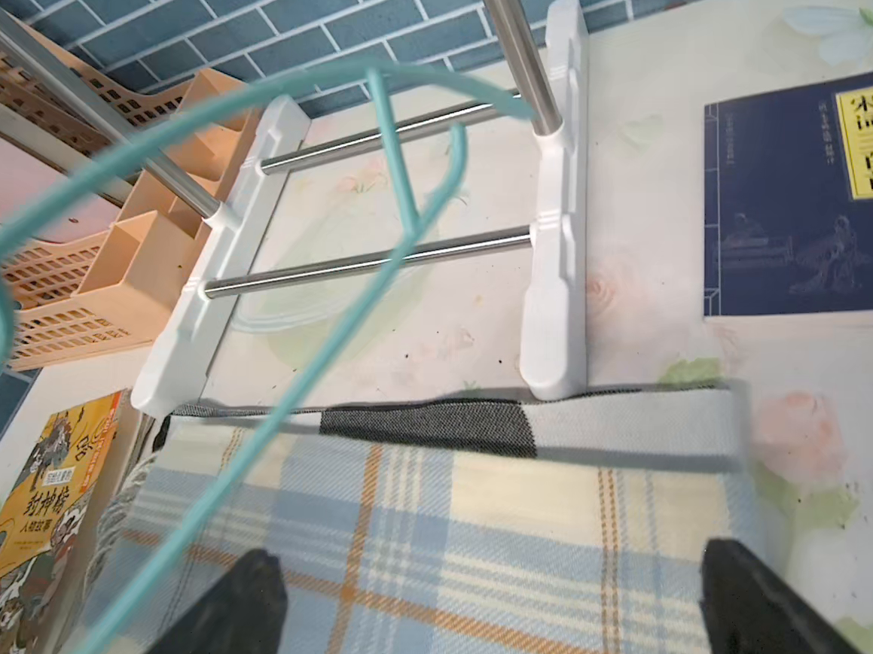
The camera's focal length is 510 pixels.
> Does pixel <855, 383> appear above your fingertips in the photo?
Yes.
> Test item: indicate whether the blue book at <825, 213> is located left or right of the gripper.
Right.
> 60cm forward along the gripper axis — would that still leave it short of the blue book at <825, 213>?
No.
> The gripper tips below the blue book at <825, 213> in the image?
Yes.
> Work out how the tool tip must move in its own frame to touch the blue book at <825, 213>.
22.3cm right; 2.5cm down; 25.1cm forward.
